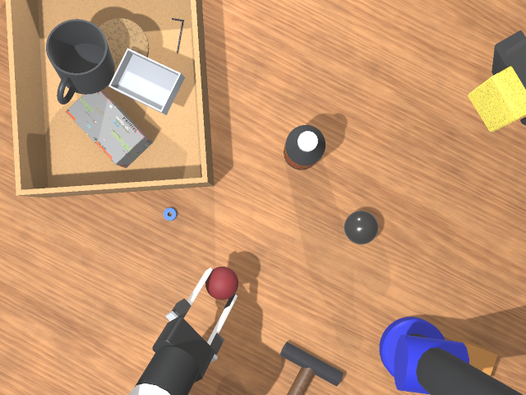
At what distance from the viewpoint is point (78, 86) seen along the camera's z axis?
0.934 metres

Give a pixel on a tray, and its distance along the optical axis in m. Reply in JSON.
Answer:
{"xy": [147, 81], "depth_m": 0.974}

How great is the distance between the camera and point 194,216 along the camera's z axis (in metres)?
1.042

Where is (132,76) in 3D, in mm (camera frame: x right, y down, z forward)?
(-216, -199, 979)

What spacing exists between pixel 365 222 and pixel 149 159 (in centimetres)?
39.1

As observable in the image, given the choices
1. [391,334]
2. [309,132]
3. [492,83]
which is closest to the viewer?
[492,83]

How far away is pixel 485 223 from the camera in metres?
1.041

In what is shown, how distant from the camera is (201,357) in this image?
0.804m

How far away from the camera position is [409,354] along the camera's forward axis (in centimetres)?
87.6

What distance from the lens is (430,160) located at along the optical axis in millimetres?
1044

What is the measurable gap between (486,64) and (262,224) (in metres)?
0.489

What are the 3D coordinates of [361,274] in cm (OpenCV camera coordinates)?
(17.2, 13.5, 103.8)

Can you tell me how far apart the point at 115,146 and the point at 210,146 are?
163mm

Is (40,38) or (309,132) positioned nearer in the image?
(309,132)

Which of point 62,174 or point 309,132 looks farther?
point 62,174

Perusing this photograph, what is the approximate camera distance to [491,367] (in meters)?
0.980

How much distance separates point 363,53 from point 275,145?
0.227 m

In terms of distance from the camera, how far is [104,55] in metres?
0.896

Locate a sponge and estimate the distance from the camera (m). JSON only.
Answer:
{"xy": [500, 99], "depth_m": 0.721}
